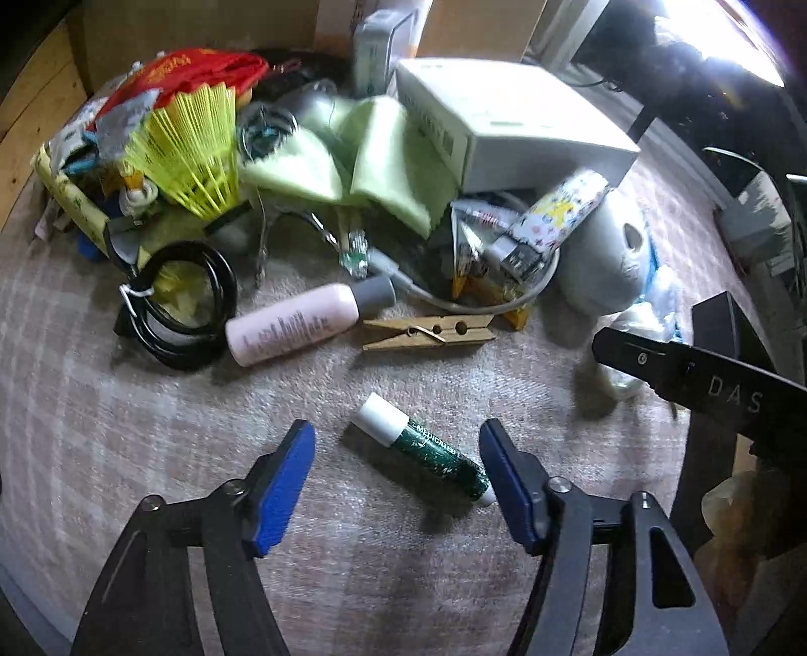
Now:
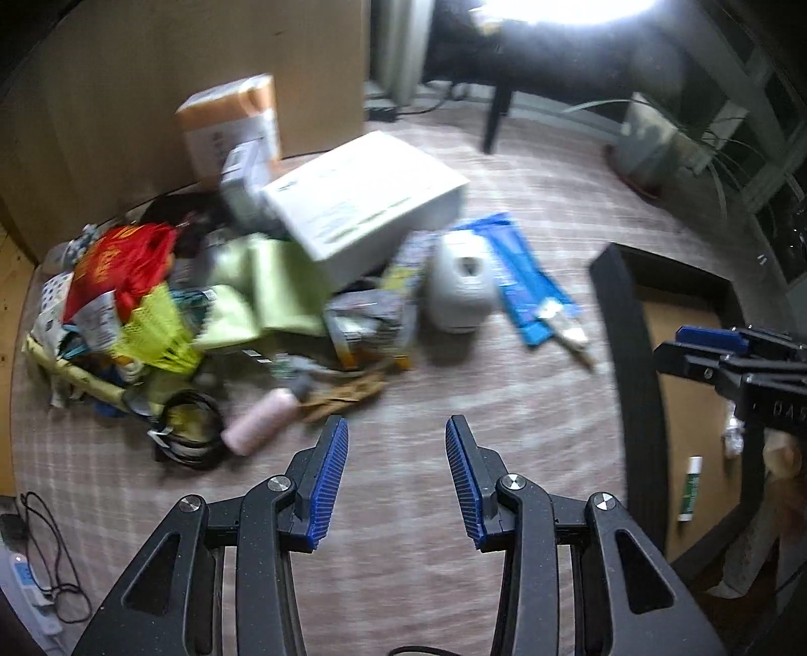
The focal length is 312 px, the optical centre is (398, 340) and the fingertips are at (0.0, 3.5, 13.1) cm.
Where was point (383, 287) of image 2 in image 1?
[536, 210]
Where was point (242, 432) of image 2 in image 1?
[256, 331]
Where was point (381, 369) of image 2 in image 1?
[489, 314]
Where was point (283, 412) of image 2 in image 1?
[330, 323]
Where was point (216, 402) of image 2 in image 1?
[234, 276]
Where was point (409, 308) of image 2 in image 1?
[558, 248]
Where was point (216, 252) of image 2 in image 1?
[315, 96]
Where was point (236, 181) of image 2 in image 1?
[376, 32]
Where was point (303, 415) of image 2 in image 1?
[359, 337]
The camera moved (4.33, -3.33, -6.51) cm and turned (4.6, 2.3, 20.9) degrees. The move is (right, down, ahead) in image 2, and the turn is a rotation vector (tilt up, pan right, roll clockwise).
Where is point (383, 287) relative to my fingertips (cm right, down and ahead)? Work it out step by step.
In image 1: (536, 210)
Lens distortion: too large to triangulate
Depth by eye ≈ 19.3 cm
Right of the camera = (x - centre x) * depth / focal length = (383 - 398) * 19.3 / 312 = -0.9 cm
Down from the camera = (y - centre y) * depth / focal length = (287 - 340) * 19.3 / 312 = -3.3 cm
Offset = (right, down, depth) - fingertips = (-0.9, -3.3, 19.3) - (0.0, 3.5, 13.1) = (-0.9, -6.8, 6.2) cm
Between the fingers? no
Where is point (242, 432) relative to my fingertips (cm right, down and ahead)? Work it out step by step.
In image 1: (256, 331)
Lens distortion: too large to triangulate
Depth by eye ≈ 17.7 cm
Right of the camera ≈ -10.0 cm
Down from the camera ≈ 5.9 cm
Offset = (right, down, depth) - fingertips = (-10.0, 5.9, 17.7) - (0.0, 3.5, 13.1) = (-10.0, 2.4, 4.6) cm
Between the fingers? no
